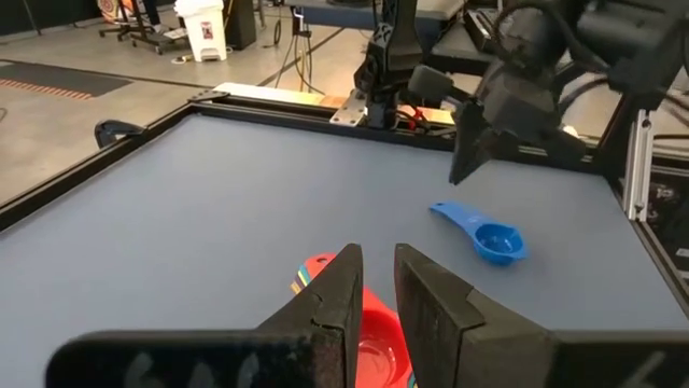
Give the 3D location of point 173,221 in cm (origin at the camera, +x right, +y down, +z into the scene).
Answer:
(-21.2, 2.9, 42.5)

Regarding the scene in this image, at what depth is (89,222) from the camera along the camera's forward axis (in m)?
0.42

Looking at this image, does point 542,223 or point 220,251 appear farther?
point 542,223

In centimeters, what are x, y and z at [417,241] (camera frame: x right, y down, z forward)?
(8.1, 5.2, 40.6)

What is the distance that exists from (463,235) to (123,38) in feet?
18.85

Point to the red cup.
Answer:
(371,350)

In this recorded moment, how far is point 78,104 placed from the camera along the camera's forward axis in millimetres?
2899

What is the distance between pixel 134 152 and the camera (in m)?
0.56

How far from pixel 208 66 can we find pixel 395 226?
13.139 ft

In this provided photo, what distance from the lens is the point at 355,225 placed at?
16.79 inches

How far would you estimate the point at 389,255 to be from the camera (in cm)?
38.7

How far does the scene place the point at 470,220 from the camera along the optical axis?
0.42 meters

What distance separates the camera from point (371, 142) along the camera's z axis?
60.0 centimetres

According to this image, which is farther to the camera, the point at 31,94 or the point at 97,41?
the point at 97,41

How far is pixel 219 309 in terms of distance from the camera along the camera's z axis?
32.6cm

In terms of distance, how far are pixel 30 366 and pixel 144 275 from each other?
4.20 inches

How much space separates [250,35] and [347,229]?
4801 millimetres

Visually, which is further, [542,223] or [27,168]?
[27,168]
